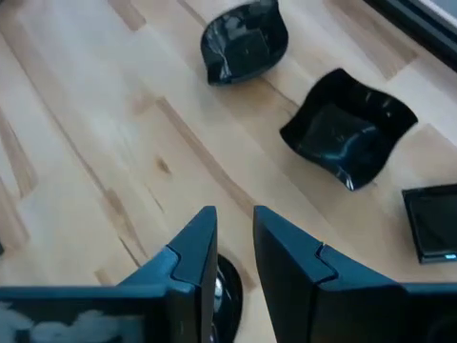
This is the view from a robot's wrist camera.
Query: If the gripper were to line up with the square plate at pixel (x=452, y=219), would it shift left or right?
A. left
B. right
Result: B. right
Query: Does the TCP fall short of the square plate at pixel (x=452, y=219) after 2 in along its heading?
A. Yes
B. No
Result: A. Yes
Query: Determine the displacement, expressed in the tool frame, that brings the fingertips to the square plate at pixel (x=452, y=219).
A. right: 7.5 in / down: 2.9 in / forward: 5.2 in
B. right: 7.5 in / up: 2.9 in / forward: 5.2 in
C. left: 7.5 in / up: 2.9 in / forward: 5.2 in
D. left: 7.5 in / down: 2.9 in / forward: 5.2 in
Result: A. right: 7.5 in / down: 2.9 in / forward: 5.2 in
